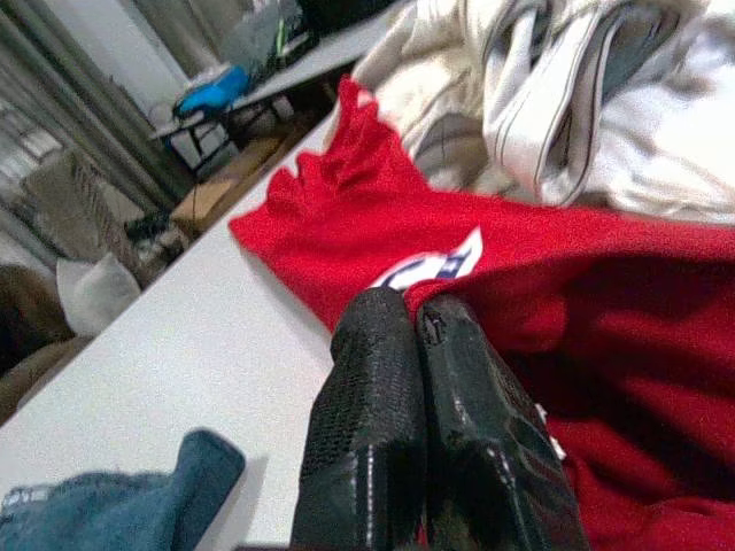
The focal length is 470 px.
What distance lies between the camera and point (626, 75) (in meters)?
0.299

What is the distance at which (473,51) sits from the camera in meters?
0.319

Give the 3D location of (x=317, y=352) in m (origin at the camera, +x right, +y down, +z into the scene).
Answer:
(-0.037, 0.054, 0.328)

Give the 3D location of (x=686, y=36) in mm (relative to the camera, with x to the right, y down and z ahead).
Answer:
(187, -143, 274)

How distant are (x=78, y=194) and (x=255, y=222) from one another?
0.786 m

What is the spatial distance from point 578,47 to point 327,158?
28.8 centimetres

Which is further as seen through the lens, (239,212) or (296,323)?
(239,212)

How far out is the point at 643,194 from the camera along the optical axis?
0.823 ft

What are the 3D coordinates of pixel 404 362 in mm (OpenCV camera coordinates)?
(5, 12, 67)

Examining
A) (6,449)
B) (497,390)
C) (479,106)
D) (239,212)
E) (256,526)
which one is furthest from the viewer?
(239,212)

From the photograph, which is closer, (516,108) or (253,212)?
(516,108)

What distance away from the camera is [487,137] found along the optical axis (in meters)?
0.278

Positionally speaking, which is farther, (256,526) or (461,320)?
(256,526)

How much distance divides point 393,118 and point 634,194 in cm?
24.0

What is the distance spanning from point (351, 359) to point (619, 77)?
1.045ft

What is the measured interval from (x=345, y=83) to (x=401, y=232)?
0.283 meters

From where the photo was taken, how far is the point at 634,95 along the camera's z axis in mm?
291

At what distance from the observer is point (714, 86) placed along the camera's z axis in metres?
0.262

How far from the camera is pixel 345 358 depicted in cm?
7.1

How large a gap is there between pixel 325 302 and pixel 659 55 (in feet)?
0.856

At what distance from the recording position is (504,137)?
0.269 meters

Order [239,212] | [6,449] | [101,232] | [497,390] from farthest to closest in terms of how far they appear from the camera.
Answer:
1. [101,232]
2. [239,212]
3. [6,449]
4. [497,390]

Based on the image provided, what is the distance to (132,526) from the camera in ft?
0.792
